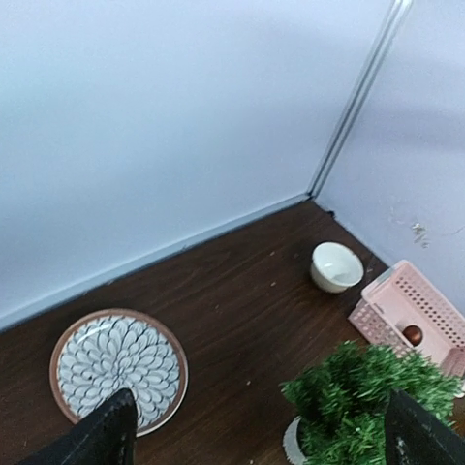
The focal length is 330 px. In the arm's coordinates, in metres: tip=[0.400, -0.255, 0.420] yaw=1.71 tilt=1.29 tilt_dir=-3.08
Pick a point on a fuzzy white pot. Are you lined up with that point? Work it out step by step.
Fuzzy white pot: at (290, 436)
Spot straight below the gripper: below the image
Error right in the image ≈ 0.145 m
Error up in the image ≈ 0.097 m
Image right, in the arm's axes = (cos(yaw), sin(yaw)) = (cos(1.71), sin(1.71)) = (-0.139, 0.990)
Image up, in the arm's axes = (-sin(yaw), cos(yaw)) = (-0.990, -0.139)
Move = error right * image right + error up * image up = 0.145 * (-0.139, 0.990) + 0.097 * (-0.990, -0.139) = (-0.116, 0.130) m
New position = tip + move = (0.400, -0.255) + (-0.116, 0.130) = (0.284, -0.125) m
Distance to move = sqrt((-0.116)^2 + 0.130^2) = 0.174 m
Lined up (within 0.02 m)? 0.174 >= 0.02, so no
